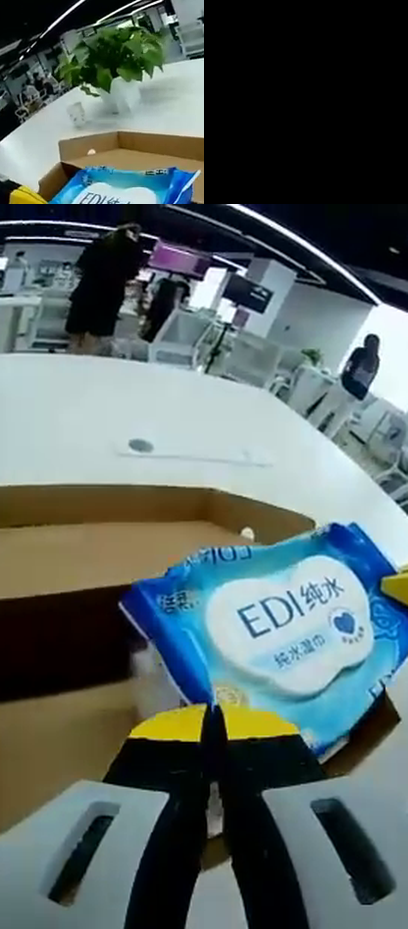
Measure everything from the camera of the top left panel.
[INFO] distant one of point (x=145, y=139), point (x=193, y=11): Point (x=193, y=11).
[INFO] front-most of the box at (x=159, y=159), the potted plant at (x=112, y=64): The box.
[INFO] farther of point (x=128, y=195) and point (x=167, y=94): Point (x=167, y=94).
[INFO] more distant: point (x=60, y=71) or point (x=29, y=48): Point (x=29, y=48).
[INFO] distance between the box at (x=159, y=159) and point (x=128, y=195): 0.21 meters.
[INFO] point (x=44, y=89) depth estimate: 5.88 meters.
